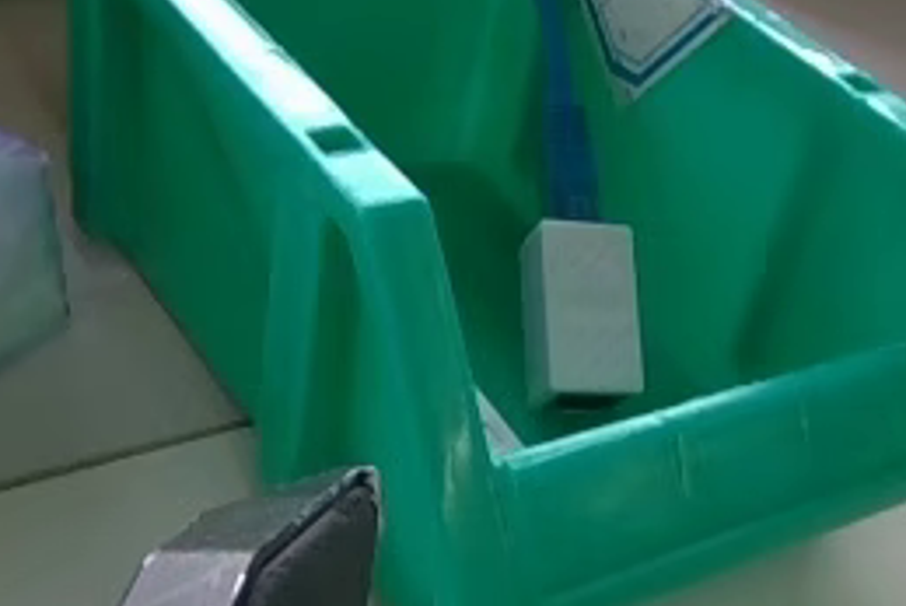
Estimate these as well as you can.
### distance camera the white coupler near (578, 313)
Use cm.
27.8

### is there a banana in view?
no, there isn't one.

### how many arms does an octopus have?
eight arms

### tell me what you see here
a green plastic bin sits on a pale surface with a small white boxy piece and a blue cable inside, and a dark gripper tip shows at the bottom edge.

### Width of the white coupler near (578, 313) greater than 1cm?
Yes.

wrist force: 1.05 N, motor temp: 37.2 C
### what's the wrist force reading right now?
1.05 N

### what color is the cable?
the cable is blue.

